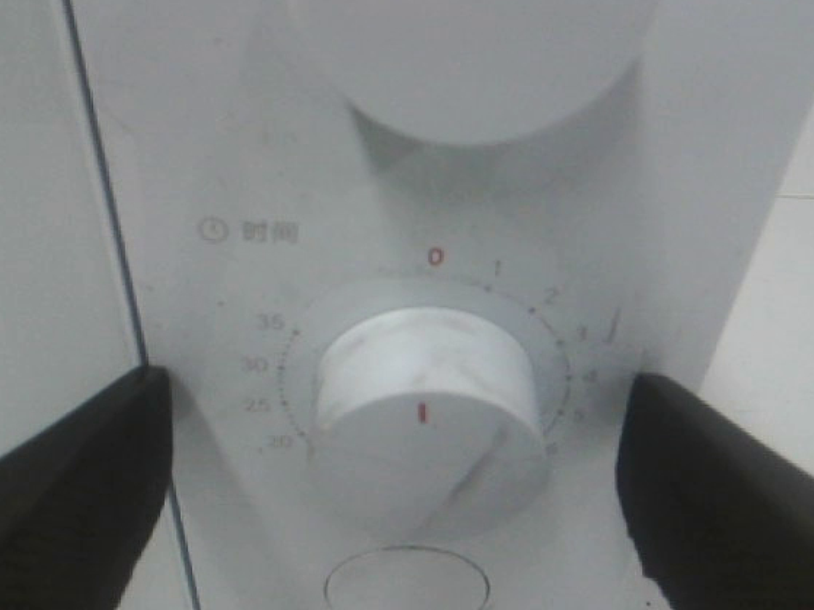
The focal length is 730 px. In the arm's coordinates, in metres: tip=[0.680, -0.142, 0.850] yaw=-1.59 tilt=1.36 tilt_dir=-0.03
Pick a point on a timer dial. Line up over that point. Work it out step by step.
Timer dial: at (428, 424)
Spot straight below the gripper: (403, 423)
Error right in the image ≈ 0.002 m
Error up in the image ≈ -0.013 m
Image right, in the arm's axes = (cos(yaw), sin(yaw)) = (cos(-1.59), sin(-1.59)) = (-0.019, -1.000)
Image up, in the arm's axes = (-sin(yaw), cos(yaw)) = (1.000, -0.019)
Move = error right × image right + error up × image up = 0.002 × (-0.019, -1.000) + (-0.013) × (1.000, -0.019) = (-0.013, -0.002) m
Goal = tip + move = (0.680, -0.142) + (-0.013, -0.002) = (0.667, -0.144) m
Length of the move = √((-0.013)² + (-0.002)²) = 0.013 m
Lined up before moving (within 0.02 m)? 0.013 < 0.02, so yes
